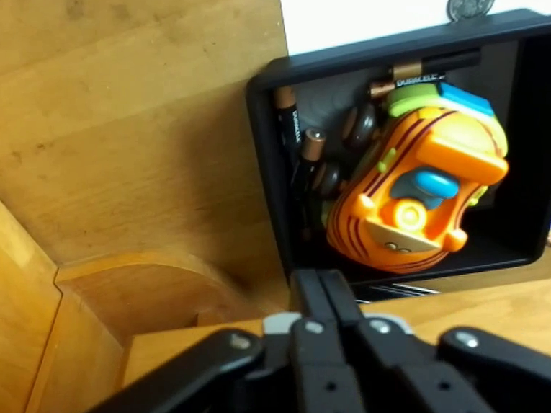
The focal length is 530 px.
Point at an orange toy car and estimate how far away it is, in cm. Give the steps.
Location: (431, 169)
Edges: (375, 267), (466, 104)
Size in the image = √((466 − 375)² + (267 − 104)²) = 187 px
Real size ≈ 10.8 cm
Distance from the camera = focal length × real size / size in the image = 530 × 10.8 / 187 = 30.6 cm
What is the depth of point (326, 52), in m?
0.286
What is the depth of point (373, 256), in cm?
32.7
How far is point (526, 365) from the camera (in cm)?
11.1
